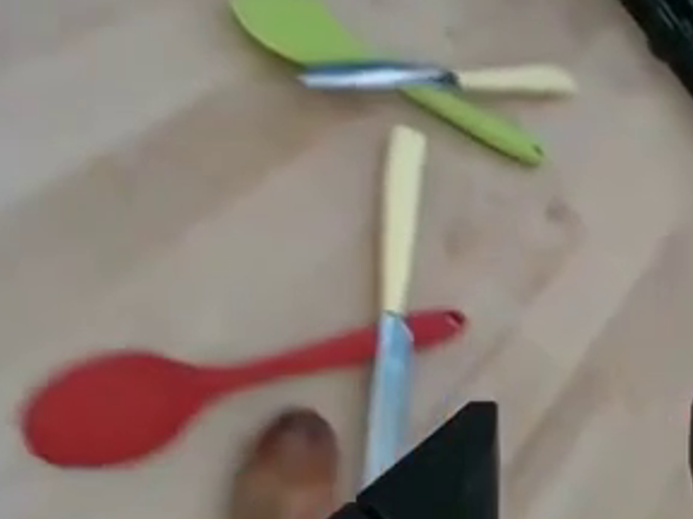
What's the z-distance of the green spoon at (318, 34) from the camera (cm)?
42.7

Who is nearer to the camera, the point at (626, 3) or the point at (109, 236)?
point at (109, 236)

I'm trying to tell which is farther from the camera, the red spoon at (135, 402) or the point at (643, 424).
point at (643, 424)

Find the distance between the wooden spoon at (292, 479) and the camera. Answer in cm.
32.5

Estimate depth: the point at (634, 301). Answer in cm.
47.9

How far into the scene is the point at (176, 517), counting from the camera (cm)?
32.0

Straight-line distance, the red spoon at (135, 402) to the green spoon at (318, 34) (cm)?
21.3

